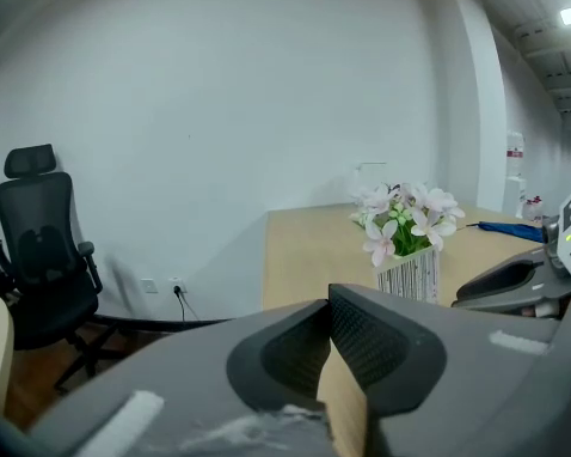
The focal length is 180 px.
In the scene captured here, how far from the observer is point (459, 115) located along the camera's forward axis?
2.285 feet

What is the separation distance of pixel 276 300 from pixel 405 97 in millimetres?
1202

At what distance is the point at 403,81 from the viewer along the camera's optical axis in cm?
68.8

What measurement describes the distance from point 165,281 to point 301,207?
0.86 m

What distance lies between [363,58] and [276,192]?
875 millimetres

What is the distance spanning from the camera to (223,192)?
83.0cm

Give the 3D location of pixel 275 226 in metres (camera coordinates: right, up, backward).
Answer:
(-0.038, 0.006, -0.683)

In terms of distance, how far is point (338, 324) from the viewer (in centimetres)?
10.1

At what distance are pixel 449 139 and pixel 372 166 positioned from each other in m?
0.84

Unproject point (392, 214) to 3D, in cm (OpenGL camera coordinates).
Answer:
(15.4, 1.6, -23.1)

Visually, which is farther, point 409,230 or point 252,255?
point 252,255

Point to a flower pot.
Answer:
(411, 276)

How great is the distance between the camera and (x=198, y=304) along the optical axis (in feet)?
3.35

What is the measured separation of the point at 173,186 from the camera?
0.80m

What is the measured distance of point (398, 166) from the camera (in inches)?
34.31

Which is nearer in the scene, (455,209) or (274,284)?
(455,209)

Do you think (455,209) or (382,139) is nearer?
(455,209)

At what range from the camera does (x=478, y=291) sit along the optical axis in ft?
0.43
